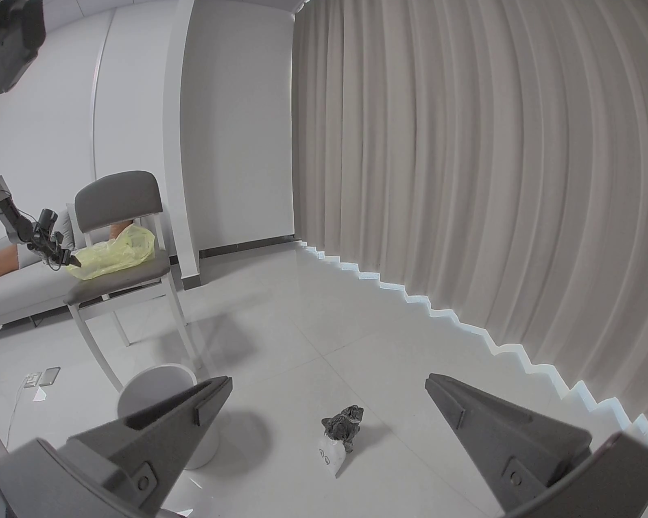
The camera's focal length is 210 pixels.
What is the depth value of the spot at (172, 212)?
[A] 258 cm
[B] 27 cm
[C] 57 cm
[D] 122 cm
-> D
Tell me the distance from the viewpoint to the spot at (273, 272).
[A] 421 cm
[B] 668 cm
[C] 167 cm
[D] 265 cm
-> C
How far away from the viewer does the spot at (319, 400) sit?
[A] 61 cm
[B] 118 cm
-> A
I'd like to know the distance between the spot at (273, 272) and the spot at (195, 221).
[A] 241 cm
[B] 103 cm
[C] 67 cm
[D] 157 cm
-> B
please estimate depth for the spot at (245, 150)
[A] 433 cm
[B] 2060 cm
[C] 944 cm
[D] 198 cm
-> D
Which object lies further away from the lens, the spot at (195, 221) or the spot at (266, 197)?
[A] the spot at (266, 197)
[B] the spot at (195, 221)
-> A
